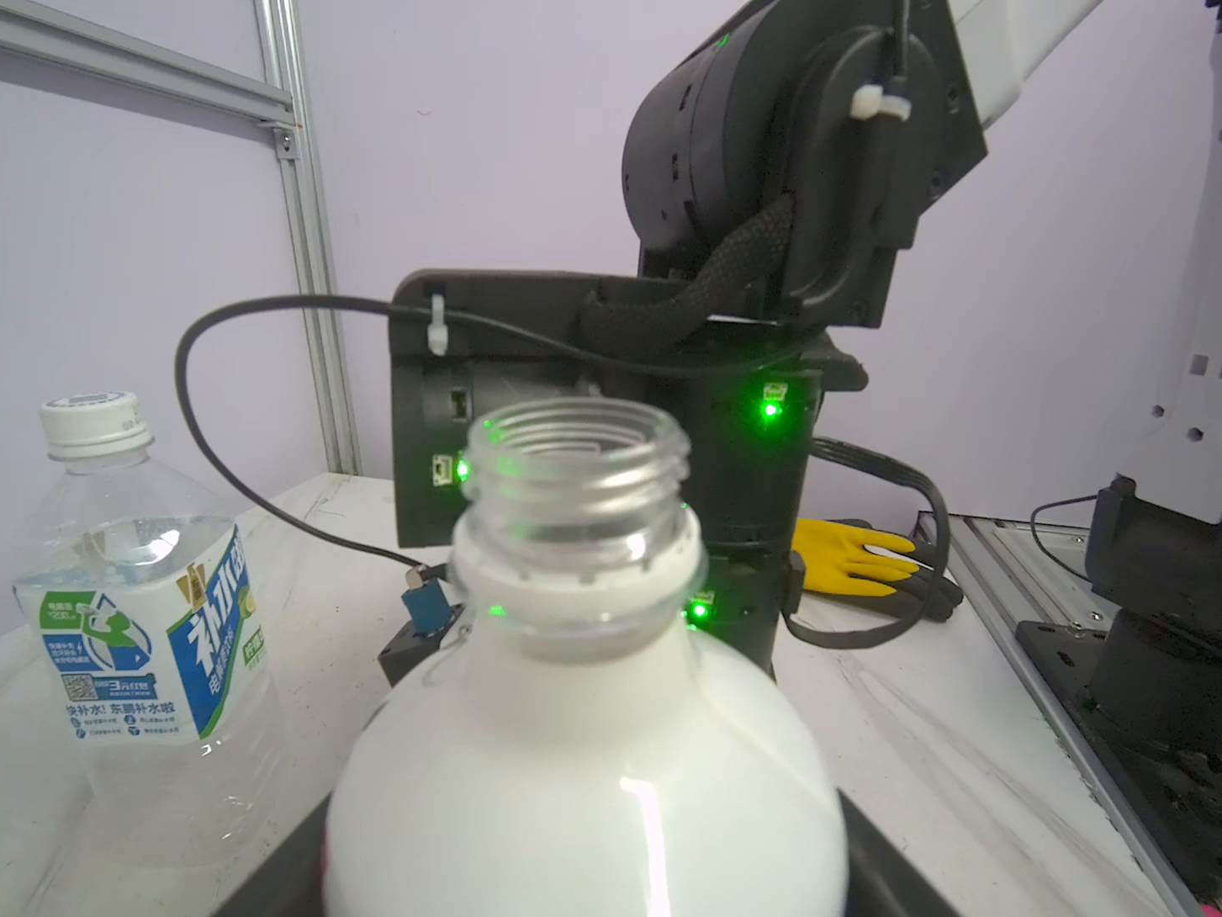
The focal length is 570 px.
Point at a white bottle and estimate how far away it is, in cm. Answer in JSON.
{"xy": [134, 594], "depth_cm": 21.1}
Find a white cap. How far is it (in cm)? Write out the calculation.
Location: (94, 422)
Opposite edges: (91, 394), (101, 455)
Apparent size = sqrt((101 - 91)^2 + (455 - 394)^2) = 62 px
Physical size ≈ 2.2 cm
Depth = focal length * physical size / apparent size = 570 * 2.2 / 62 = 20.2 cm
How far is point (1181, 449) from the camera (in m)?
0.26
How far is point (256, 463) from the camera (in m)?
0.66
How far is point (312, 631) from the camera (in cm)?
42.6
